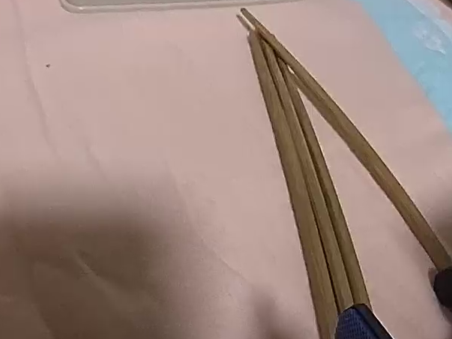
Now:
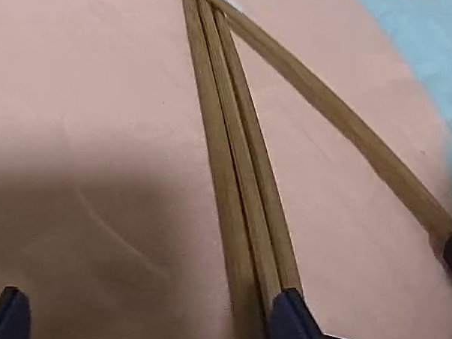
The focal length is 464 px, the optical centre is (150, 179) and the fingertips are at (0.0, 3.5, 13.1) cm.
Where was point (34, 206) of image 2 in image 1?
[153, 239]
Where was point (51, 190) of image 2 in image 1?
[167, 224]
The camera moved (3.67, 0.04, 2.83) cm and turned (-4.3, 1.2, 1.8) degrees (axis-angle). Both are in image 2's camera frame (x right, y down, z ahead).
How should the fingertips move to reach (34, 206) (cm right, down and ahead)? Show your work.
In image 1: (153, 239)
Lens distortion: small
Without the rotation = (153, 239) rotated by (4.3, -1.2, -1.8) degrees = (145, 204)
Shift in x = 145 - 34 = 111 px
Pixels from centre = 145 - 150 = -5 px
Depth = (focal length * move right - pixels from centre * move ahead) / shift = (464 * 3.67 - (-5) * 2.83) / 111 = (1702.88 - (-14.15)) / 111 = 1717.03 / 111 = 15.5 cm
Right of the camera = (x - centre x) * depth / focal length = (34 - 150) * 15.5 / 464 = -3.9 cm
Down from the camera = (y - centre y) * depth / focal length = (206 - 179) * 15.5 / 464 = 0.9 cm
Offset = (right, down, depth) - fingertips = (-3.9, 0.9, 15.5) - (0.0, 3.5, 13.1) = (-3.9, -2.6, 2.4) cm
Would the fingertips close on that exact spot? no
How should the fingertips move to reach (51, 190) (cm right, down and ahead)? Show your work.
In image 1: (167, 224)
Lens distortion: small
Without the rotation = (167, 224) rotated by (4.3, -1.2, -1.8) degrees = (158, 189)
Shift in x = 158 - 51 = 107 px
Pixels from centre = 158 - 150 = 8 px
Depth = (focal length * move right - pixels from centre * move ahead) / shift = (464 * 3.67 - 8 * 2.83) / 107 = (1702.88 - 22.64) / 107 = 1680.24 / 107 = 15.7 cm
Right of the camera = (x - centre x) * depth / focal length = (51 - 150) * 15.7 / 464 = -3.3 cm
Down from the camera = (y - centre y) * depth / focal length = (190 - 179) * 15.7 / 464 = 0.4 cm
Offset = (right, down, depth) - fingertips = (-3.3, 0.4, 15.7) - (0.0, 3.5, 13.1) = (-3.3, -3.1, 2.6) cm
Would the fingertips close on that exact spot? no
